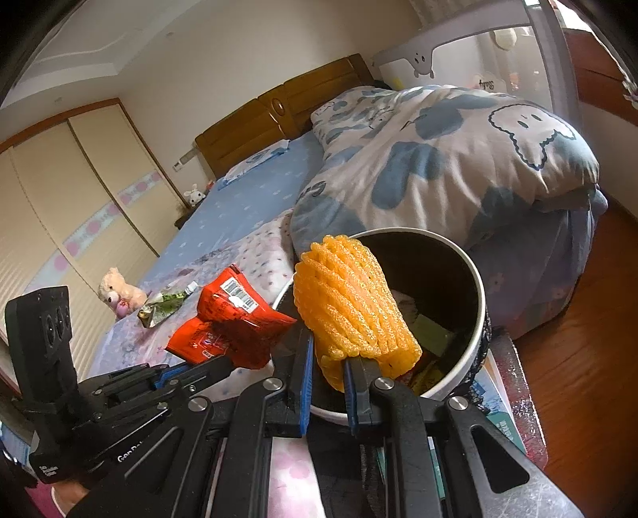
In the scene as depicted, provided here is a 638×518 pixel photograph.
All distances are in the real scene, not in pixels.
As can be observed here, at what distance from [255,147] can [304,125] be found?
498 mm

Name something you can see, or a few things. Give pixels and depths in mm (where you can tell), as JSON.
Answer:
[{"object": "orange foam fruit net", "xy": [351, 303]}, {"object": "wrapper", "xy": [227, 323], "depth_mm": 152}, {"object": "plush toy", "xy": [120, 291], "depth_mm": 604}]

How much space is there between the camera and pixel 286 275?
34.9 centimetres

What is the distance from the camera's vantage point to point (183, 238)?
122.6 centimetres

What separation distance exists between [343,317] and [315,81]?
2.31 meters

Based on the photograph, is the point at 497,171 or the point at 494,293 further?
the point at 494,293

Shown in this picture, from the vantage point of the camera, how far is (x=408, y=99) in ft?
2.04

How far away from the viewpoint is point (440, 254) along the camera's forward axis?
8.64 inches

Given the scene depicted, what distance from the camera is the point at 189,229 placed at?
4.266 ft

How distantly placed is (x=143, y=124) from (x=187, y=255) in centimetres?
223.2

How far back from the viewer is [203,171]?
2204mm

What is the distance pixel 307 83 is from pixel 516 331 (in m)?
2.27

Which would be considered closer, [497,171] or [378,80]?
[497,171]

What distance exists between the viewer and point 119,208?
5.041 ft

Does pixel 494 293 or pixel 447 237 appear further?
pixel 494 293

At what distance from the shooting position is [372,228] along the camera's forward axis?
11.93 inches

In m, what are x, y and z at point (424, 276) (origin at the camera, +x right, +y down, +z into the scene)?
(0.108, 0.003, 0.251)

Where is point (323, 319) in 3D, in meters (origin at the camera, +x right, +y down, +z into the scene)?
(0.000, 0.021, 0.112)
